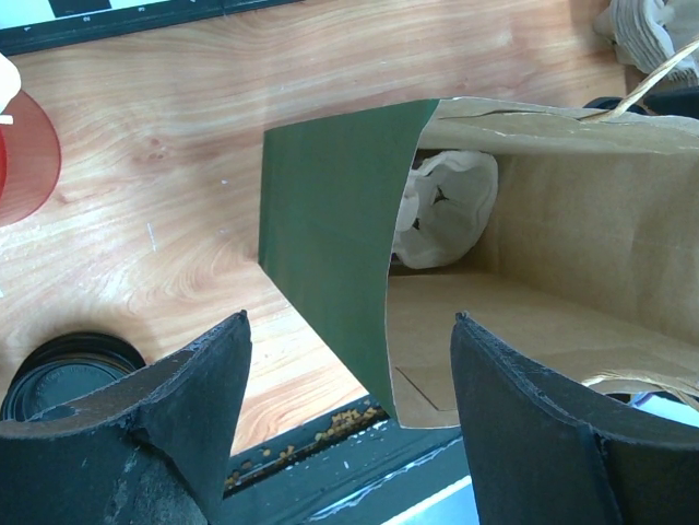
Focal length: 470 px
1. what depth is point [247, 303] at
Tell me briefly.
Point [247, 303] appears at a camera distance of 16.2 in.
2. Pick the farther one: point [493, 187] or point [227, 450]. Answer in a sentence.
Measured from the camera, the farther of point [493, 187] and point [227, 450] is point [493, 187].
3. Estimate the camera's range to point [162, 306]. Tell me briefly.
The depth at point [162, 306] is 15.1 in.
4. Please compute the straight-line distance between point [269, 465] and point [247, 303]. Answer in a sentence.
A straight line from point [269, 465] to point [247, 303] would be 6.7 in long.
